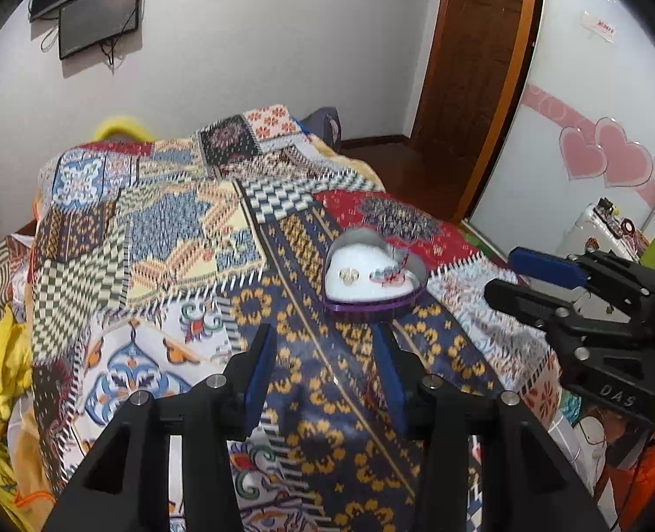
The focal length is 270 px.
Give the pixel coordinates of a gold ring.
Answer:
(348,274)

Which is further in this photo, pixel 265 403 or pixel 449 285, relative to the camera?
pixel 449 285

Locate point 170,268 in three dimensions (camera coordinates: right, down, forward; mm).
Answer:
(-173, 3, 260)

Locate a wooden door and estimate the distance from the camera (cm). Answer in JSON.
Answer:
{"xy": [469, 90], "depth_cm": 133.9}

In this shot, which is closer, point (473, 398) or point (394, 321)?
point (473, 398)

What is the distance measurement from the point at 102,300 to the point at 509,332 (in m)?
0.424

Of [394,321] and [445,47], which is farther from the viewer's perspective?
[445,47]

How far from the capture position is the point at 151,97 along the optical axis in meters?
0.870

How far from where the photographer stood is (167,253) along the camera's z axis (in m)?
0.273

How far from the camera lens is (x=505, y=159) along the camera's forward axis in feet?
2.960

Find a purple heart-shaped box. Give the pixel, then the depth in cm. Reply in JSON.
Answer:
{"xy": [370, 287], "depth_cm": 24.0}

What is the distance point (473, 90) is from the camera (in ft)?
4.293

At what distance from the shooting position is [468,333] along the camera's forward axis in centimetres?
21.9

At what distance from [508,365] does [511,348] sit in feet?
0.066

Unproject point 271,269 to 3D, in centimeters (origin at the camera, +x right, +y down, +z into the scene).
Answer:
(-5.9, 0.4, 27.9)

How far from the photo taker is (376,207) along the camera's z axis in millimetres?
355

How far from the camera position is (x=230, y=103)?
3.759ft

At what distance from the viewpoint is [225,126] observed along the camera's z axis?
2.109ft

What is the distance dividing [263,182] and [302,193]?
6.8cm

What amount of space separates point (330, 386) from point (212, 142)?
0.681 meters

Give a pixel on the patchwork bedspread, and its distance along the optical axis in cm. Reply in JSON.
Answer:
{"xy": [172, 244], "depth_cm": 28.1}
